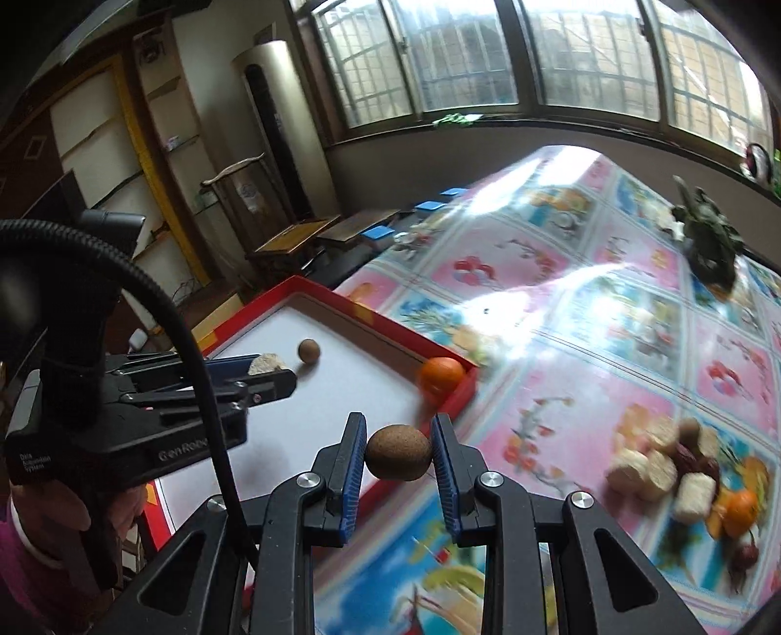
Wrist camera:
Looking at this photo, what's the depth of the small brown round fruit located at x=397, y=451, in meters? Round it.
0.11m
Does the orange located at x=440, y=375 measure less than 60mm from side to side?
yes
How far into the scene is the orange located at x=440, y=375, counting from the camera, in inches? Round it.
8in
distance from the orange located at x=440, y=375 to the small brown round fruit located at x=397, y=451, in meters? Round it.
0.10m
